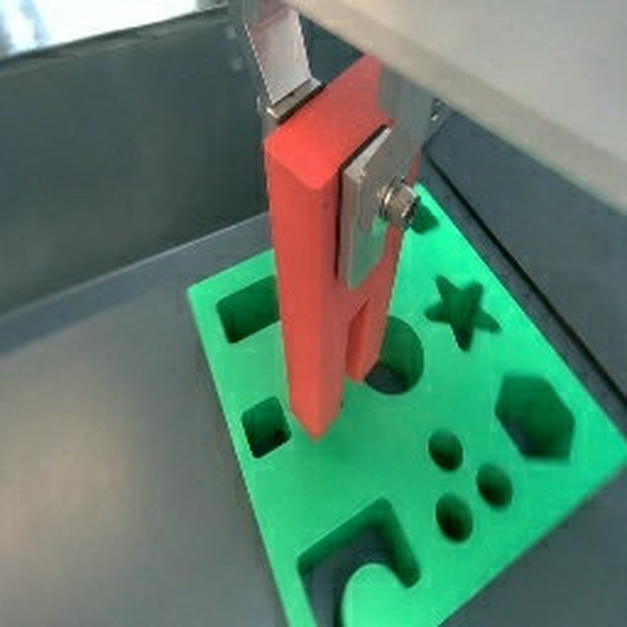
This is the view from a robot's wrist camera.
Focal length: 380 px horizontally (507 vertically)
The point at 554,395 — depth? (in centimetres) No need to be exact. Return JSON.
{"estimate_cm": 26}
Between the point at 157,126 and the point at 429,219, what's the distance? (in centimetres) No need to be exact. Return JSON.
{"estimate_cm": 25}
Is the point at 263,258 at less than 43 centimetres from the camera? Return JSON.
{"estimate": true}
